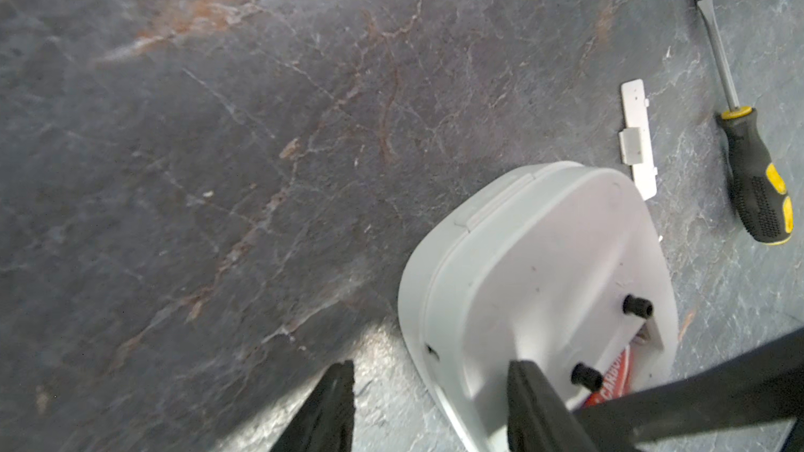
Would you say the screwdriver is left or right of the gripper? right
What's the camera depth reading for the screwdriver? roughly 21.6 cm
